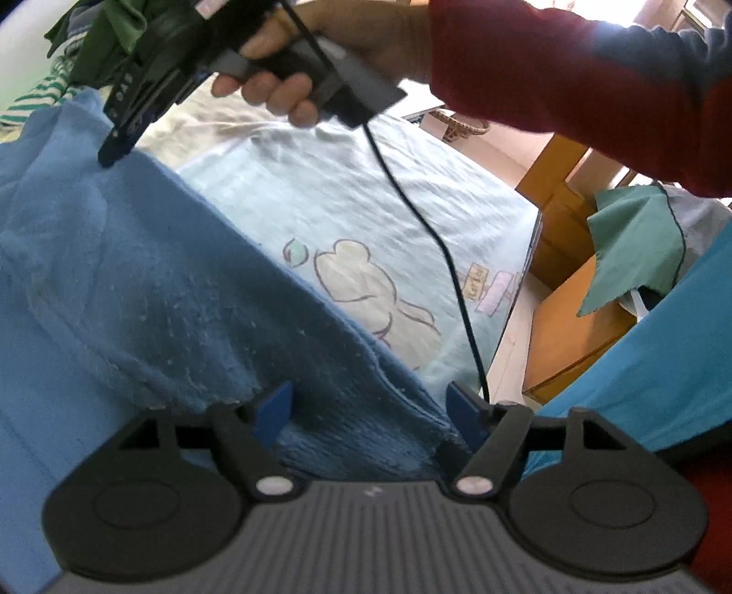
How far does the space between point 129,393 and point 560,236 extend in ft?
4.912

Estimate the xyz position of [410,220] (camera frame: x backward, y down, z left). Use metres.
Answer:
(-0.269, -0.065, -0.027)

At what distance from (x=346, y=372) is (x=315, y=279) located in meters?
0.072

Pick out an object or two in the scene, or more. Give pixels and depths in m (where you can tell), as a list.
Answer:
- red sleeve [572,69]
- blue sweater [151,293]: 0.150 m
- bed [366,215]: 0.257 m

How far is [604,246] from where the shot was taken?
89.7 cm

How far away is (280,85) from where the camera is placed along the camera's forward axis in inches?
6.53

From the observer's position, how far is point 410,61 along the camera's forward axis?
0.594 feet

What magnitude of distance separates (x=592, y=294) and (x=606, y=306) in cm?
5.9

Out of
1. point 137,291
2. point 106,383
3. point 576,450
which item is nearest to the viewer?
point 576,450

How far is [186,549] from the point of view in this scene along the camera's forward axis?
0.037m

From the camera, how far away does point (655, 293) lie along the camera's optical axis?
2.095 feet

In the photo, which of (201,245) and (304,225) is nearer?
(201,245)

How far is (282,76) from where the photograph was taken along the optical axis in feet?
0.539

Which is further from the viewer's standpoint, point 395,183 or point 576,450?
point 395,183

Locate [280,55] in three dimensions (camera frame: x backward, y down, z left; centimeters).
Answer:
(-15.4, -14.3, 5.6)

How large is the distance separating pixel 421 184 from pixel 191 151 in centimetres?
21.4

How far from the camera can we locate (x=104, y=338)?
129 millimetres

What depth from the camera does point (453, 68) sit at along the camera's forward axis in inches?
6.66
